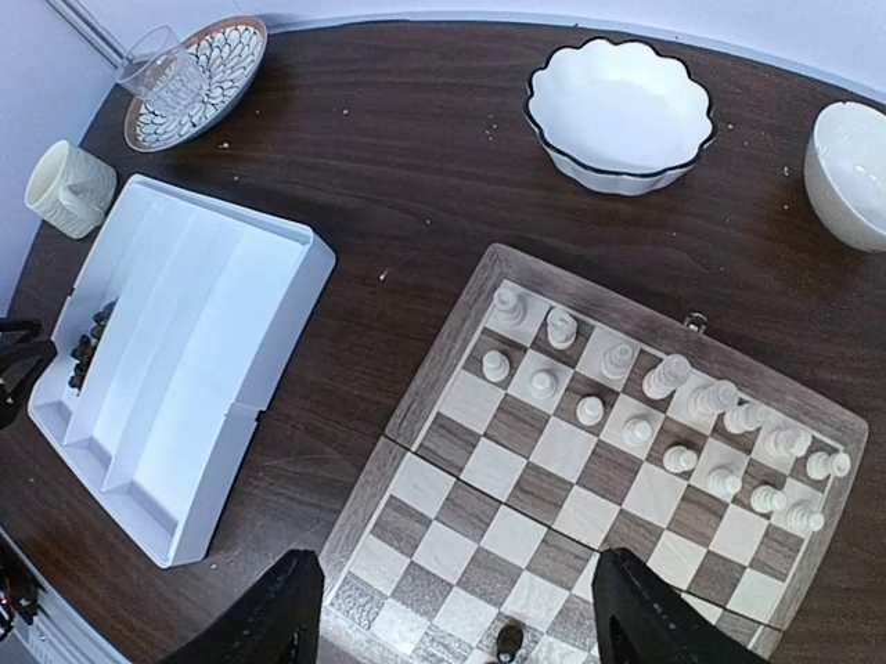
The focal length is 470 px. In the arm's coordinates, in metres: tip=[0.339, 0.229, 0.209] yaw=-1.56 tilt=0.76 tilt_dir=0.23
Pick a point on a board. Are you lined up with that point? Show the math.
Board: pixel (468, 531)
Spot straight below the gripper: (516, 516)
Offset right in the picture: about -0.028 m
Offset up in the picture: about -0.009 m
Picture right, in the arm's axes = (cos(yaw), sin(yaw)) = (cos(-1.56), sin(-1.56)) = (0.011, -1.000)
Picture up, in the arm's axes = (-sin(yaw), cos(yaw)) = (1.000, 0.011)
Move = offset right * picture right + offset up * picture up = -0.028 * (0.011, -1.000) + (-0.009) * (1.000, 0.011) = (-0.009, 0.028) m
Target = tip + move = (0.339, 0.229) + (-0.009, 0.028) = (0.330, 0.257) m
Distance to move = sqrt((-0.009)^2 + 0.028^2) = 0.029 m
Lined up (within 0.02 m)? 0.029 >= 0.02, so no
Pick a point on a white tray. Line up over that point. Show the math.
White tray: pixel (213, 282)
Spot straight below the gripper: (516, 516)
Offset right in the picture: about -0.246 m
Offset up in the picture: about 0.178 m
Picture right, in the arm's axes = (cos(yaw), sin(yaw)) = (cos(-1.56), sin(-1.56)) = (0.011, -1.000)
Picture up, in the arm's axes = (-sin(yaw), cos(yaw)) = (1.000, 0.011)
Move = offset right * picture right + offset up * picture up = -0.246 * (0.011, -1.000) + 0.178 * (1.000, 0.011) = (0.175, 0.248) m
Target = tip + move = (0.339, 0.229) + (0.175, 0.248) = (0.514, 0.477) m
Distance to move = sqrt(0.175^2 + 0.248^2) = 0.304 m
Lined up before moving (within 0.02 m)? 0.304 >= 0.02, so no
